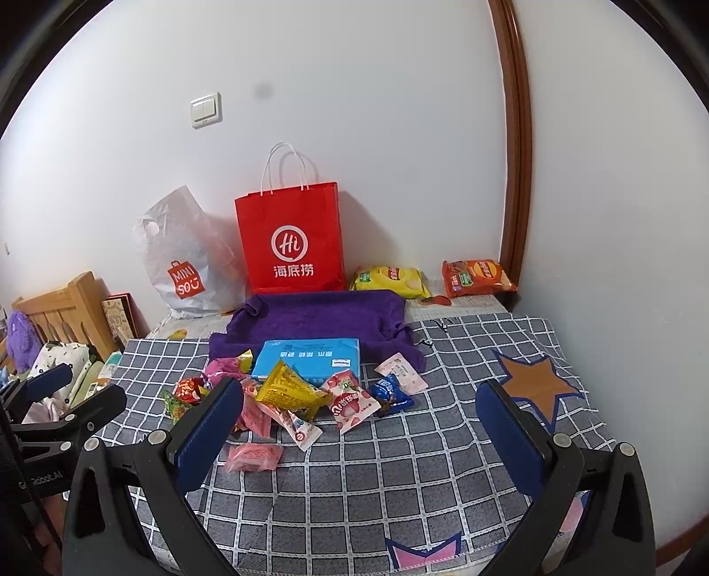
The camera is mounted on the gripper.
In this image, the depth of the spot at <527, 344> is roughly 46.3 cm.
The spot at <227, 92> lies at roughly 47.6 cm from the camera.
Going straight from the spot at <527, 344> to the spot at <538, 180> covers 41.3 cm.
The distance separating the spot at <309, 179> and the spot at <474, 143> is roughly 43.2 cm.
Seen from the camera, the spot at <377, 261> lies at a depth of 72.6 cm.
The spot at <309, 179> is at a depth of 61.3 cm.
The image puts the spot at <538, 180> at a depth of 53.2 cm.
